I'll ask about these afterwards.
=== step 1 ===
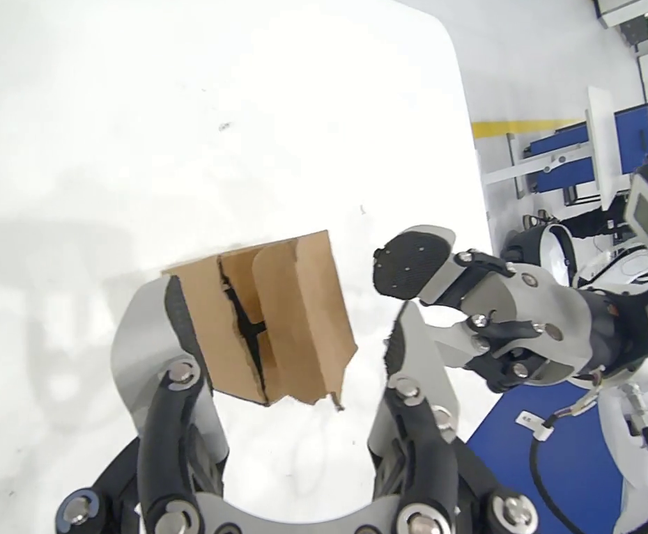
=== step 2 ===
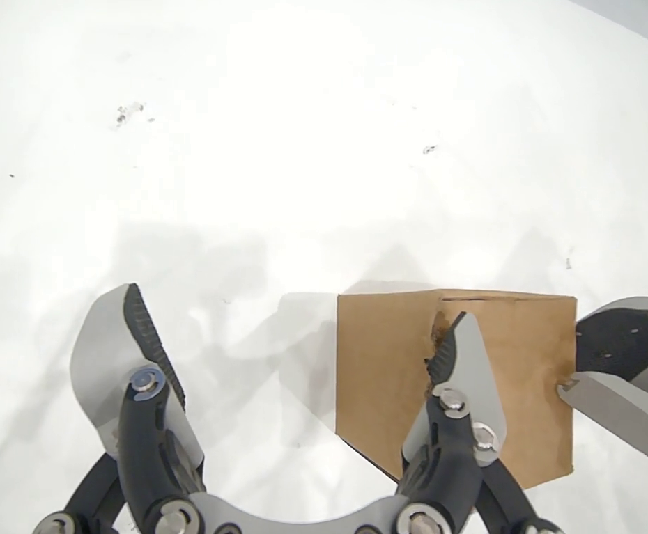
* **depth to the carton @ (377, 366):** 15.2 centimeters
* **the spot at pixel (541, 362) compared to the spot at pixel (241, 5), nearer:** The spot at pixel (541, 362)
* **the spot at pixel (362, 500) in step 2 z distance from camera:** 18.5 centimeters
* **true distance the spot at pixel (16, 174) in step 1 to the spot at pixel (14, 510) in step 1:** 18.3 centimeters
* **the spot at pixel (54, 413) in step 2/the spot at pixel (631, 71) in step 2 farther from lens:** The spot at pixel (631, 71) in step 2
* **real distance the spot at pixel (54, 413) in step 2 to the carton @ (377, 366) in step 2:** 14.6 centimeters
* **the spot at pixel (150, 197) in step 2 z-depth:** 15.5 centimeters
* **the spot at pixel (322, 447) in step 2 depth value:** 17.8 centimeters
